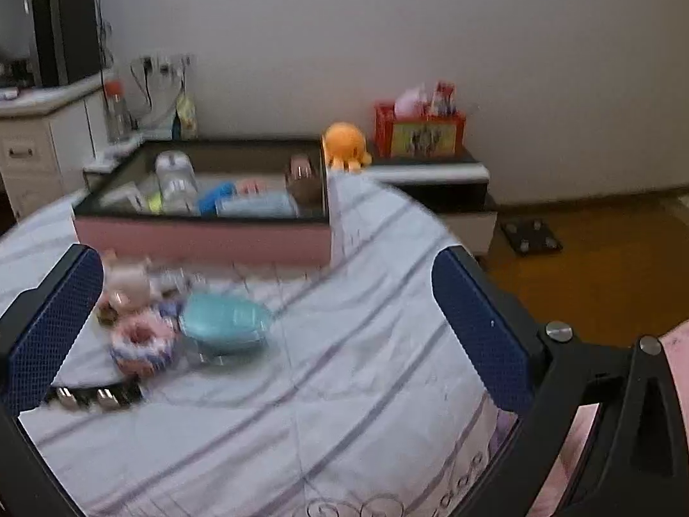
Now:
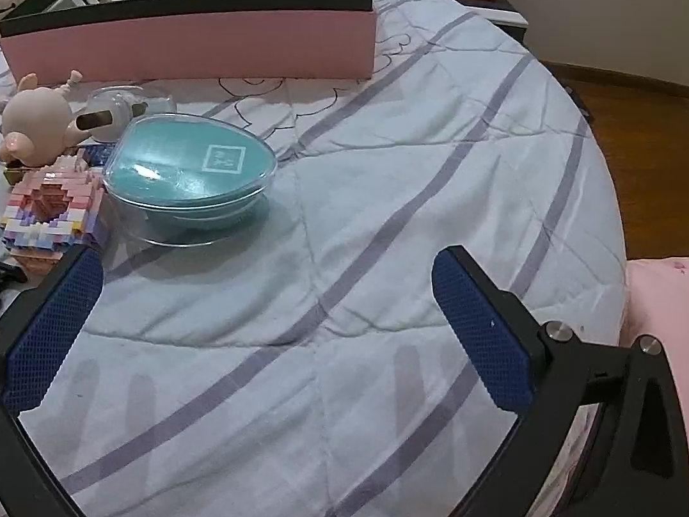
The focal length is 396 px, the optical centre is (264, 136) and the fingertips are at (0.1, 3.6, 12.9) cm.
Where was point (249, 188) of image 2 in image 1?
[257, 329]
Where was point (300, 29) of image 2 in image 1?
[285, 238]
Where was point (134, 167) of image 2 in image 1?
[193, 320]
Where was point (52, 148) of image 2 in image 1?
[138, 303]
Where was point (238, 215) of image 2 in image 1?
[251, 343]
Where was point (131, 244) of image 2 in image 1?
[189, 358]
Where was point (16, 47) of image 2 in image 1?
[87, 229]
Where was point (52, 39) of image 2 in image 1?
[116, 228]
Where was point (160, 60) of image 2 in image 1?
[191, 248]
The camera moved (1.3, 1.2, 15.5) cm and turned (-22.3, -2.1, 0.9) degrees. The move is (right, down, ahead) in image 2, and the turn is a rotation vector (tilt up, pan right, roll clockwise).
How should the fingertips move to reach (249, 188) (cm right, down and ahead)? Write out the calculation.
Match in image 1: (257, 329)
Lens distortion: too large to triangulate
Depth ≈ 15.0 cm
Right of the camera = (x - centre x) × depth / focal length = (249 - 264) × 15.0 / 396 = -0.6 cm
Down from the camera = (y - centre y) × depth / focal length = (188 - 136) × 15.0 / 396 = 2.0 cm
Offset = (right, down, depth) - fingertips = (-0.6, 2.0, 15.0) - (0.1, 3.6, 12.9) = (-0.7, -1.6, 2.1) cm
Between the fingers? no
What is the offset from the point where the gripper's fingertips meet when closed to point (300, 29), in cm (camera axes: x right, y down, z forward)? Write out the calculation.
Match in image 1: (285, 238)
Lens distortion: too large to triangulate
Depth ≈ 23.0 cm
Right of the camera ≈ 2.2 cm
Down from the camera ≈ -6.4 cm
Offset = (right, down, depth) - fingertips = (2.2, -6.4, 23.0) - (0.1, 3.6, 12.9) = (2.1, -10.0, 10.1) cm
Between the fingers? no
